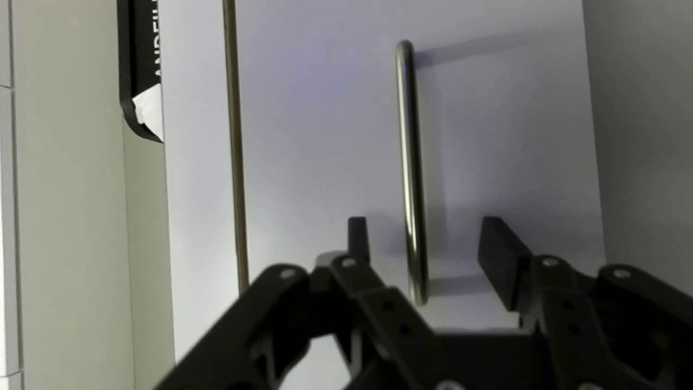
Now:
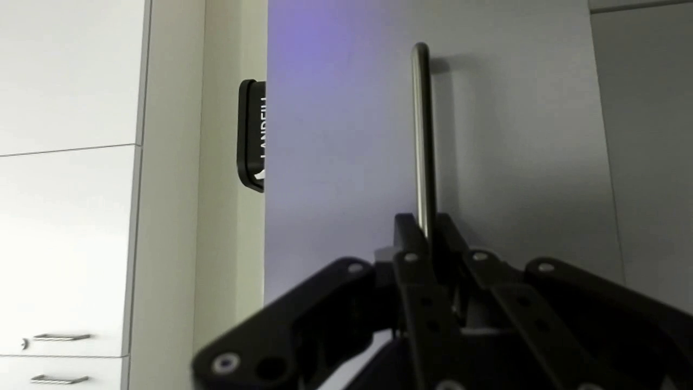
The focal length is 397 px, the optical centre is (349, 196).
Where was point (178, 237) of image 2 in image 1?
[97, 207]
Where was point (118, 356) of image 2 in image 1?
[3, 375]
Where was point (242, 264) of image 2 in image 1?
hidden
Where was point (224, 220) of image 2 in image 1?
[160, 182]
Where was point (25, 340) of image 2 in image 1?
out of view
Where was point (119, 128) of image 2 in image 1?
out of view
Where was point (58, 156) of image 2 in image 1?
out of view
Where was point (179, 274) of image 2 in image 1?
[102, 253]
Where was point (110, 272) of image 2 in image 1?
out of view
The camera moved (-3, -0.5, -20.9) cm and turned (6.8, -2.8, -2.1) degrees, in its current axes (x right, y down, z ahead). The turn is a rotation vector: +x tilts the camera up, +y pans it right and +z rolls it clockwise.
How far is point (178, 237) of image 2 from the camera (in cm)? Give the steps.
In image 1: (97, 207)
Lens distortion: small
With the camera's turn undone = (97, 207) rotated by (-6.8, 2.8, 2.1) degrees = (120, 245)
Shift in x = 120 − 178 = -58 px
Pixels from centre = 120 − 349 = -229 px
Depth = (focal length × move right − pixels from centre × move ahead) ÷ shift = (397 × (-3) − (-229) × (-20.9)) ÷ (-58) = (-1191 − 4786.1) ÷ (-58) = -5977.1 ÷ (-58) = 103.1 cm
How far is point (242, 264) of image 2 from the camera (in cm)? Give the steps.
In image 1: hidden, so can't triangulate
Depth ≈ 108.8 cm
